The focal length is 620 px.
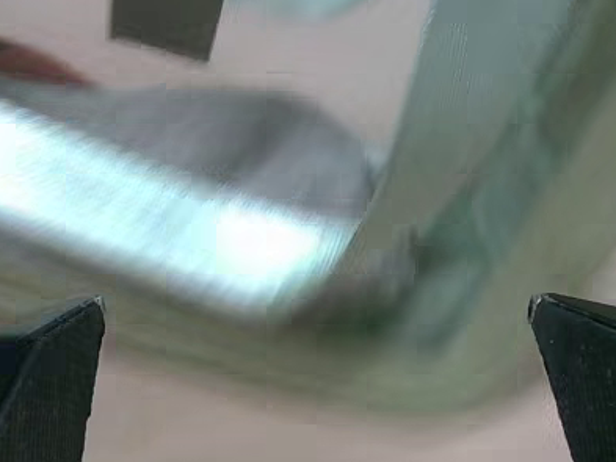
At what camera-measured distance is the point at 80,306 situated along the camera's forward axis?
0.09 meters

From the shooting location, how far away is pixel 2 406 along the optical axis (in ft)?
0.21

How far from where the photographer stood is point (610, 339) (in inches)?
3.30

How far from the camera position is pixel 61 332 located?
0.08 m

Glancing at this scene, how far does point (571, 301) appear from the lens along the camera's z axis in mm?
99

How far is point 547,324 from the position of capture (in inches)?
3.99
